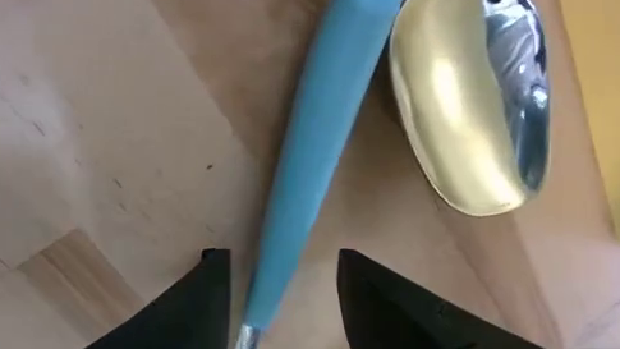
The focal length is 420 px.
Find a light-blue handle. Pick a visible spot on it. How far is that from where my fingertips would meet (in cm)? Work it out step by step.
Where the fingertips would meet: pixel (295, 270), depth ≈ 10.9 cm
Light-blue handle: pixel (366, 0), depth ≈ 8.5 cm
Forward = object depth - fingertip depth = 8.5 - 10.9 = -2.4 cm
Right of the fingertips ≈ 1.3 cm
Down from the fingertips ≈ -6.0 cm
Straight-line distance = sqrt(forward^2 + right^2 + down^2) = sqrt((-2.4)^2 + 1.3^2 + (-6.0)^2) = 6.6 cm
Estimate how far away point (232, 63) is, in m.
0.097
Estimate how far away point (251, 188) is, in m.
0.106
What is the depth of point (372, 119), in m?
0.107
